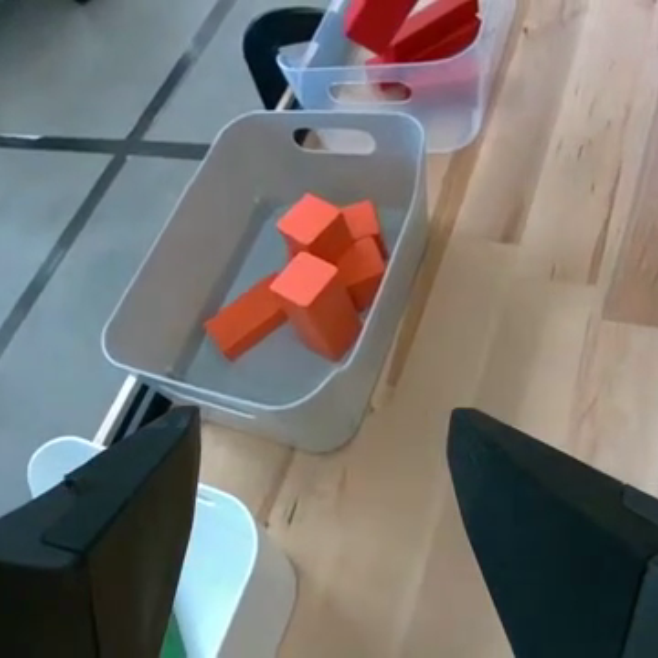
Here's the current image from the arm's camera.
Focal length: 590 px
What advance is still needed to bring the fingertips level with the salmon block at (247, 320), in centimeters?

26.5 cm.

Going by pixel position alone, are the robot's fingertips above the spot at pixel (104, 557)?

Yes.

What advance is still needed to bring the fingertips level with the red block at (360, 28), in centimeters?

34.0 cm.

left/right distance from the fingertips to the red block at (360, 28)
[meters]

Right: 0.041 m.

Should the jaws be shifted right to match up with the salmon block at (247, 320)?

No.

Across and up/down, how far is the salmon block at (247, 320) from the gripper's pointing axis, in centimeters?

Left: 3.3 cm and down: 6.7 cm.

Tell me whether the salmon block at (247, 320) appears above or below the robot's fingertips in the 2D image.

Above.

